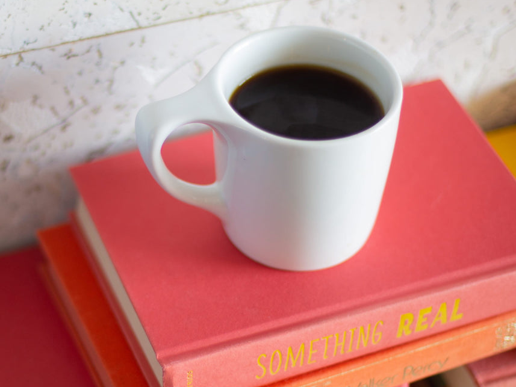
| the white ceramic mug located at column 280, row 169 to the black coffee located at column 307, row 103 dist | 2 inches |
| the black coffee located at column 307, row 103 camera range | 20 inches |
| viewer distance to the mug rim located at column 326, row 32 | 21 inches |
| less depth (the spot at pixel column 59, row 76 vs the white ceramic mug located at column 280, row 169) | the white ceramic mug located at column 280, row 169 |
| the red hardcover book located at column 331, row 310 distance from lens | 21 inches |
